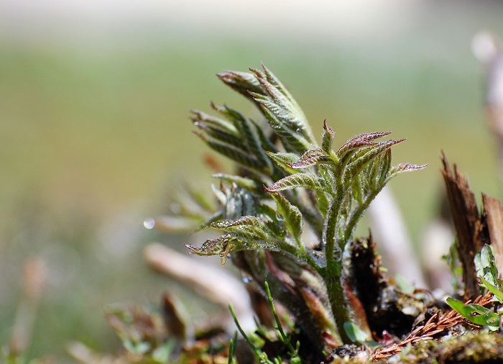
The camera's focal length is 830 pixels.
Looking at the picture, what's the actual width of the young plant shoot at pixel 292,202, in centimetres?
about 7.0 cm
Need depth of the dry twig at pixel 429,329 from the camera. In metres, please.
about 0.227 m
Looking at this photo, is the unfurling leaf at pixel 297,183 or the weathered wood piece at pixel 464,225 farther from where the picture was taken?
the weathered wood piece
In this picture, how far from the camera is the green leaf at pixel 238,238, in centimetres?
about 21.6 cm
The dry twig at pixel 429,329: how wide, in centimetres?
about 0.4 cm
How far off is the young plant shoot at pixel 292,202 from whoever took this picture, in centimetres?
about 24.2 cm
